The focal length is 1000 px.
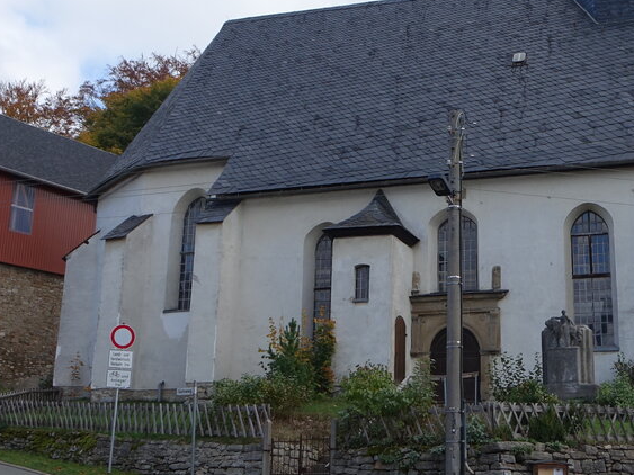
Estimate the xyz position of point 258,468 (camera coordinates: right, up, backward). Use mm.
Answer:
(-899, -3699, -16649)

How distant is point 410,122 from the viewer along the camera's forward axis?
24.2 metres

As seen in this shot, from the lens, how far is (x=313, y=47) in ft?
91.8

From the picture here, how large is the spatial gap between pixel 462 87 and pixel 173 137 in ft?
24.8

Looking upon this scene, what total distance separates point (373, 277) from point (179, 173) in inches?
266

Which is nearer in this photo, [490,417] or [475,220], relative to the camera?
[490,417]

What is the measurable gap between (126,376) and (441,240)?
27.4 ft

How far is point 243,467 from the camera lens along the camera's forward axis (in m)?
16.8

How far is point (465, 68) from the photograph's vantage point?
25007 millimetres

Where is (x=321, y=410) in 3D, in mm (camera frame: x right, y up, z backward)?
(120, -3226, -19197)

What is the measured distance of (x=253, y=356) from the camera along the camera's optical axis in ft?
76.6

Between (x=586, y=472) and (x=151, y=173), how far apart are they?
15.3 meters

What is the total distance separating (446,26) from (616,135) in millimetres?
7002

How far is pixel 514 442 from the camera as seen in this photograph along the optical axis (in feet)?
44.5

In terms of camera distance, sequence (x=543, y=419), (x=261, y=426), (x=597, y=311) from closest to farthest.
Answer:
(x=543, y=419) → (x=261, y=426) → (x=597, y=311)

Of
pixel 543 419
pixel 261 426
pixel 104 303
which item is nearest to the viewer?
pixel 543 419

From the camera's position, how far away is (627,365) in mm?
19853

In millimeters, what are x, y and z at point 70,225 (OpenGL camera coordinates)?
(-7693, 430, -32924)

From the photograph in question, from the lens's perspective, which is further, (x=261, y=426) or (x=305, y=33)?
(x=305, y=33)

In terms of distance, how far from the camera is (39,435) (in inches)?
778

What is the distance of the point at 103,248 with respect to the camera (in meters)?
25.9

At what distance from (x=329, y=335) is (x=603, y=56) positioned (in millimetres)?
9446

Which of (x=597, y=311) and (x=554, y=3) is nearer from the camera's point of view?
(x=597, y=311)
